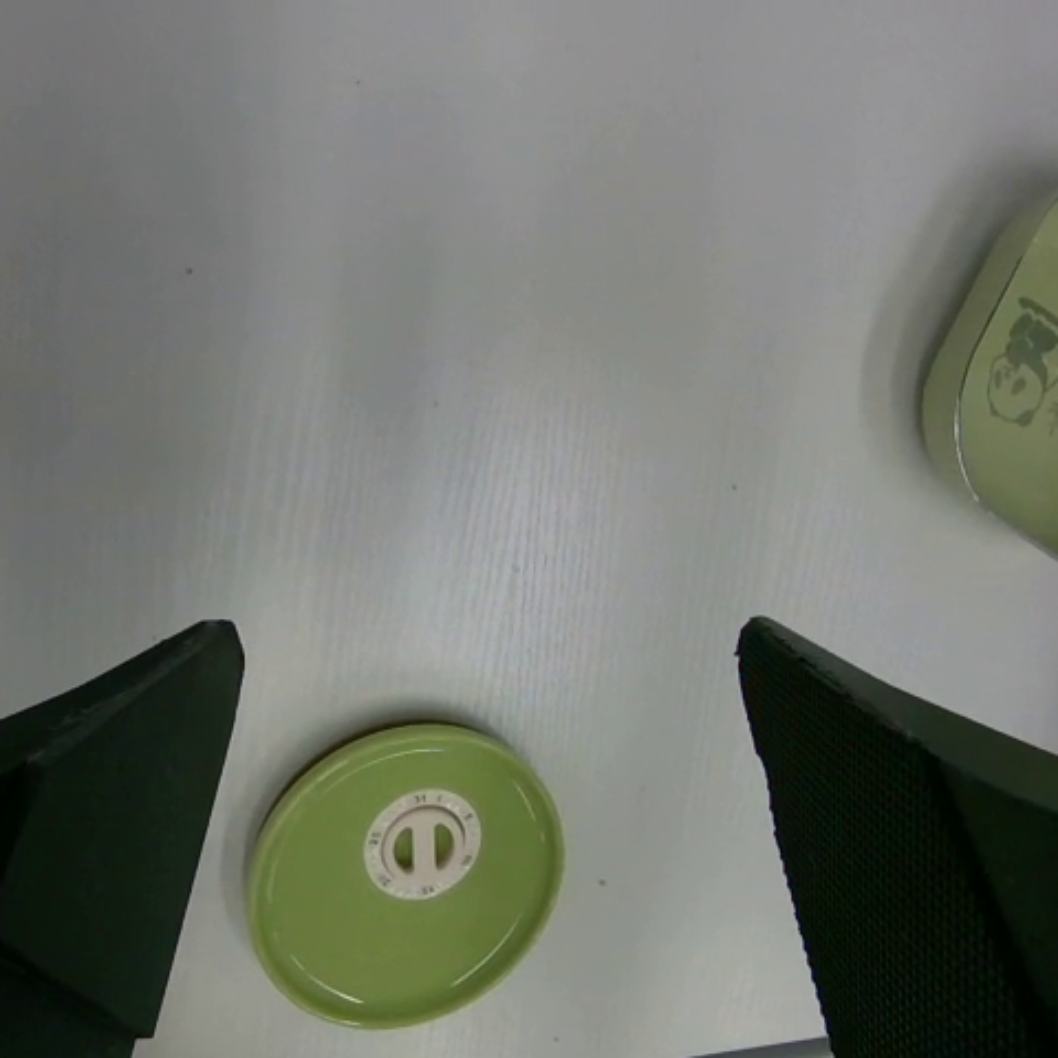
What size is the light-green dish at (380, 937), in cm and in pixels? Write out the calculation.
Real size: about 11.4 cm
Opposite edges: (256, 948), (550, 801)
Apparent size = sqrt((550 - 256)^2 + (948 - 801)^2) = 329 px
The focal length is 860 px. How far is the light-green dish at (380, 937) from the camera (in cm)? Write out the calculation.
Depth = focal length * real size / apparent size = 860 * 11.4 / 329 = 29.8 cm
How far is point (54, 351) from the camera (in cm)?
24.7
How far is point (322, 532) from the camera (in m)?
0.281
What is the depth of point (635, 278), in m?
0.298
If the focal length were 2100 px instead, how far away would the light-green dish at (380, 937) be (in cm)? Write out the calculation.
Depth = focal length * real size / apparent size = 2100 * 11.4 / 329 = 72.8 cm
